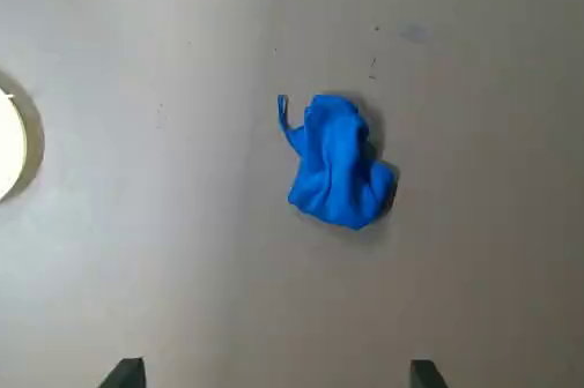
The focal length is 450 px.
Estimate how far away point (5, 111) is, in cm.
54.0
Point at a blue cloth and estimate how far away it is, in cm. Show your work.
Position in the image: (341, 187)
Endpoints: (330, 95), (345, 225)
Size in the image = sqrt((345 - 330)^2 + (225 - 95)^2) = 131 px
Real size: about 15.3 cm
Distance = focal length * real size / size in the image = 450 * 15.3 / 131 = 52.6 cm
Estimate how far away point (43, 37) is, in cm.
53.8
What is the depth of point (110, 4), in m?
0.530
